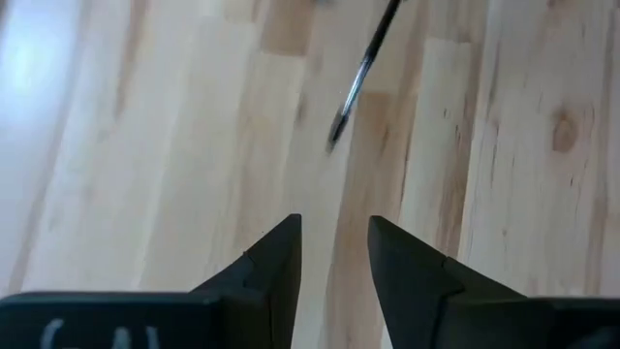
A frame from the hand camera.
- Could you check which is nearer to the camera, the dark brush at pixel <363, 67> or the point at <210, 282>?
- The point at <210, 282>.
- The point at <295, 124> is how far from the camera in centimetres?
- 24 centimeters.
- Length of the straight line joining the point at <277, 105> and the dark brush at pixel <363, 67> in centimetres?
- 7 centimeters.
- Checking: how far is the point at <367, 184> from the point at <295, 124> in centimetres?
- 7 centimeters.
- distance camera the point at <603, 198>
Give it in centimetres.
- 22 centimeters.
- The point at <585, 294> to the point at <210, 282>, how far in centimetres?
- 27 centimeters.
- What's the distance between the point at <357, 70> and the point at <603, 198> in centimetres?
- 20 centimeters.
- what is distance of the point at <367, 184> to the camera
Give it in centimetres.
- 23 centimeters.
